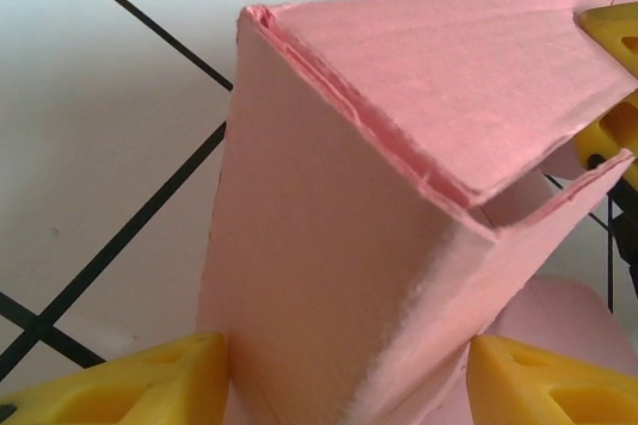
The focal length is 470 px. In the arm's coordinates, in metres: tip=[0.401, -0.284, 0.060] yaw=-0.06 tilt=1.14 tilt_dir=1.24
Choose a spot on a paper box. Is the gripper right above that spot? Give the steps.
Paper box: pixel (355, 207)
Spot straight below the gripper: (255, 397)
Offset right in the image: about -0.024 m (measured parallel to the ground, though from here the point appears right of the landing spot)
Offset up in the image: about 0.005 m
Image right, in the arm's axes = (cos(yaw), sin(yaw)) = (cos(-0.06), sin(-0.06)) = (0.998, -0.060)
Image up, in the arm's axes = (-sin(yaw), cos(yaw)) = (0.060, 0.998)
Move = offset right * image right + offset up * image up = -0.024 * (0.998, -0.060) + 0.005 * (0.060, 0.998) = (-0.024, 0.006) m
Goal = tip + move = (0.401, -0.284) + (-0.024, 0.006) = (0.377, -0.278) m
Distance to move = sqrt((-0.024)^2 + 0.006^2) = 0.025 m
Lined up (within 0.02 m)? 0.025 >= 0.02, so no
